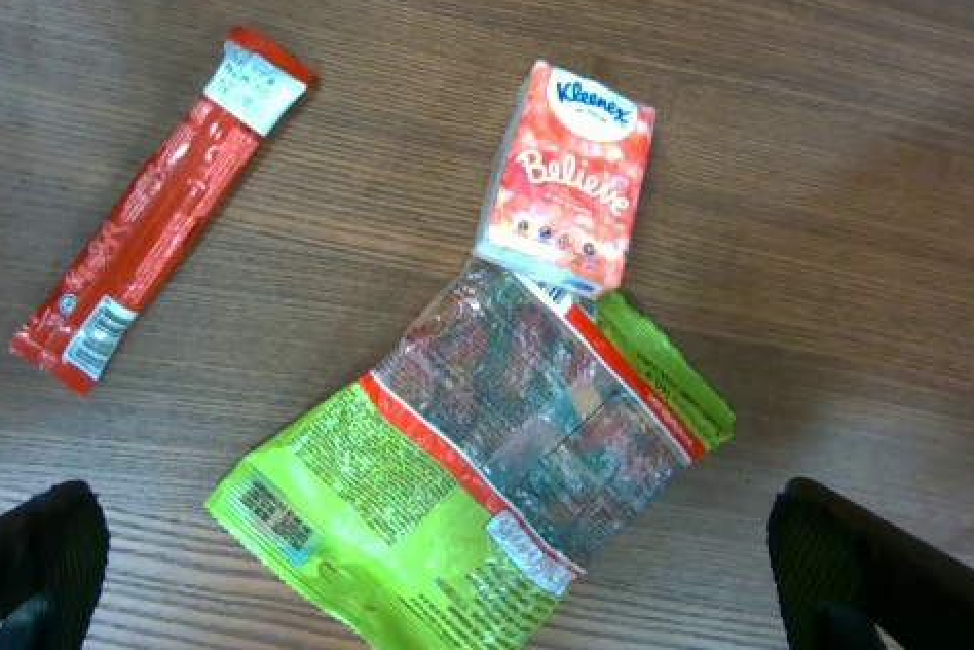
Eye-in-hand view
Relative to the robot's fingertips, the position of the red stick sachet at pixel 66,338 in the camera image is higher.
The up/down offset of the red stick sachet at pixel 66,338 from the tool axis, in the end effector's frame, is 0.058 m down.
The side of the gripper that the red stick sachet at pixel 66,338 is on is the left.
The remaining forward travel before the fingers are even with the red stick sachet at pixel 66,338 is 0.145 m.
